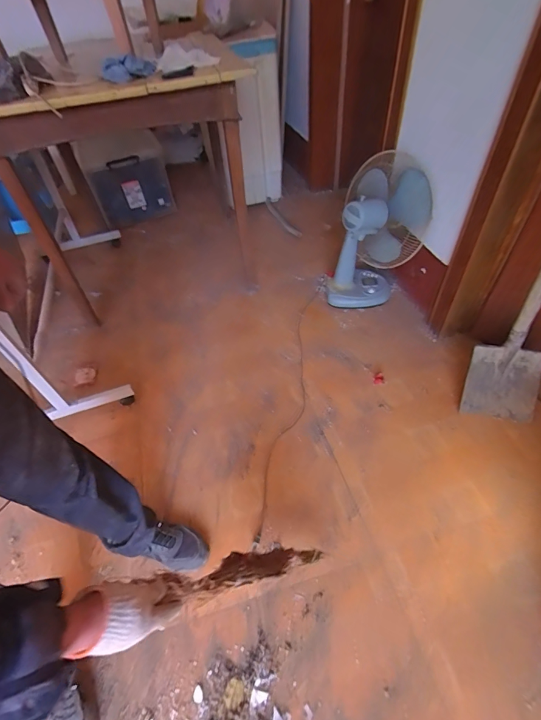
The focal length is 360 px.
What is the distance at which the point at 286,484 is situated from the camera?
1061 millimetres

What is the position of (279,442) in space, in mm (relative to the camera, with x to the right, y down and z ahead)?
(29, 267, 1151)

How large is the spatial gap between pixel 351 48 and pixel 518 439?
168.3 cm

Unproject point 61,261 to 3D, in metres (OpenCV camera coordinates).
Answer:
(-0.776, -0.367, 1.321)

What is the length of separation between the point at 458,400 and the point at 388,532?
512 mm

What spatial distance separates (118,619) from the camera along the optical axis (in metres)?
0.43

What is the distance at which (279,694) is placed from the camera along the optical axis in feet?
2.47

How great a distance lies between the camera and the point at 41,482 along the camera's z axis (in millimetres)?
613

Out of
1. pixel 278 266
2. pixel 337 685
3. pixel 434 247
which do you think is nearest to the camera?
pixel 337 685

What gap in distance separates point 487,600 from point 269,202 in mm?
2069

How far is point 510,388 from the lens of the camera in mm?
1144

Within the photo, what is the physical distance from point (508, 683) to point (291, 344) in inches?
42.74

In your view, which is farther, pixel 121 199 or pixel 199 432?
pixel 121 199

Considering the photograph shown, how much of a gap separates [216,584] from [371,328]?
111.3 cm

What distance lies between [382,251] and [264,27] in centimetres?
119.1

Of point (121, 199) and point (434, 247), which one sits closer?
point (434, 247)

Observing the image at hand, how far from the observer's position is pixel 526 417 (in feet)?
3.75

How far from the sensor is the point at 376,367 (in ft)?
4.33

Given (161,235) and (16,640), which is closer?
(16,640)

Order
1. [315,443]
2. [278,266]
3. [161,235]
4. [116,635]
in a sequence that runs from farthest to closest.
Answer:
[161,235] → [278,266] → [315,443] → [116,635]

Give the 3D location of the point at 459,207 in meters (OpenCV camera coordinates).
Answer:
(0.625, -0.503, 1.174)

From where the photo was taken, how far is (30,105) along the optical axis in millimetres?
917

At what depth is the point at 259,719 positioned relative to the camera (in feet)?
2.38
